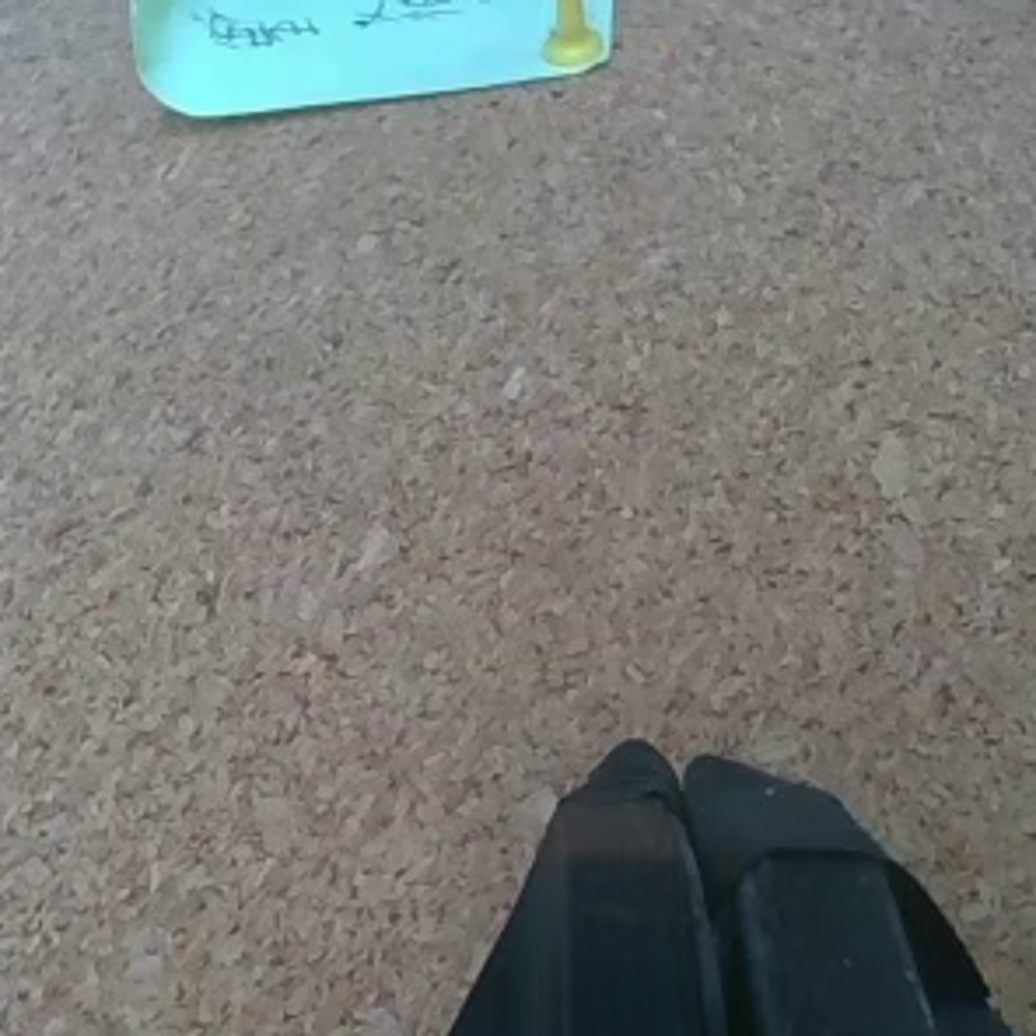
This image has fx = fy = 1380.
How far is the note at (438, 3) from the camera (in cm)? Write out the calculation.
Actual size ≈ 7.1 cm
Endpoints: (131, 3), (610, 3)
Size in pixels = 610 − 131 = 479 px
Depth = focal length × actual size ÷ size in pixels = 1380 × 7.1 ÷ 479 = 20.5 cm
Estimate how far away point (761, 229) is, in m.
0.15
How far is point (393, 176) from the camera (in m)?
0.17
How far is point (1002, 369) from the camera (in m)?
0.13
